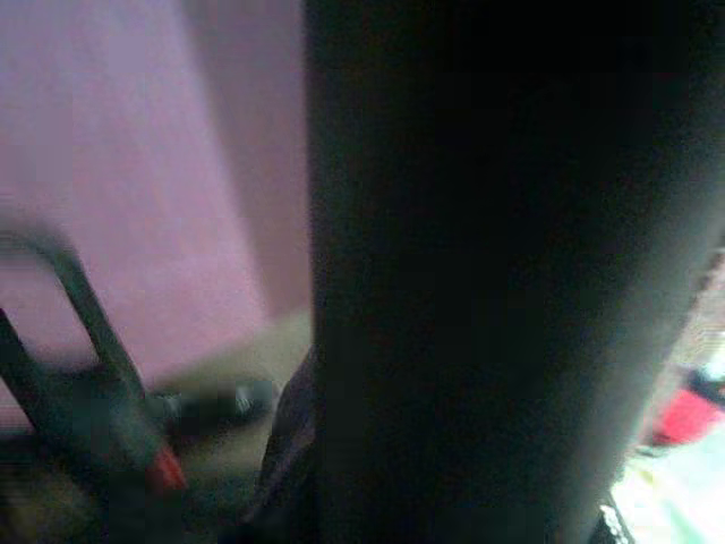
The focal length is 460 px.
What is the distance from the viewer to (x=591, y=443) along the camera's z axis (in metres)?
0.062

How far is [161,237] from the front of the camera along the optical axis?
39.9cm

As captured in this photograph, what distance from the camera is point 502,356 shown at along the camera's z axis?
0.189 feet

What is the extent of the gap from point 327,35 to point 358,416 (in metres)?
0.050

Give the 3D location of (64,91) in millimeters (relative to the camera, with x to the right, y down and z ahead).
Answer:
(-203, -119, 316)

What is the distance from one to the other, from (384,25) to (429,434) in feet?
0.169

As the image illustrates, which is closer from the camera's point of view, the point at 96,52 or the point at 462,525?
the point at 462,525

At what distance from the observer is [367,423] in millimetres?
63

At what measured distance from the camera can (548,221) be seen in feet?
0.177

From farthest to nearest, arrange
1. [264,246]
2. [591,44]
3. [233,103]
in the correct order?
[264,246], [233,103], [591,44]

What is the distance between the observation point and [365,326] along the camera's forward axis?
0.061 meters

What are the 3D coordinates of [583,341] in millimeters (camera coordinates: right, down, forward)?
(28, 9, 57)

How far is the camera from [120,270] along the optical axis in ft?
1.292

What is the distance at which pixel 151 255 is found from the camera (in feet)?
1.321

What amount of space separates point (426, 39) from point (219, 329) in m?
0.463

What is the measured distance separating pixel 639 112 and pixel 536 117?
1.1 centimetres

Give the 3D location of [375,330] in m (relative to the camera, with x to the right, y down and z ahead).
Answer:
(0.002, 0.009, 0.061)

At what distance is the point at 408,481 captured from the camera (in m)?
0.063

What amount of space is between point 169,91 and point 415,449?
36.1cm

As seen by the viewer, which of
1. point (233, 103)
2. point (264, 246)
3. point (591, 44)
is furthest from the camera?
point (264, 246)

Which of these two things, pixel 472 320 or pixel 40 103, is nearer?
pixel 472 320

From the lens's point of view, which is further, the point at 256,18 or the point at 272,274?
the point at 272,274
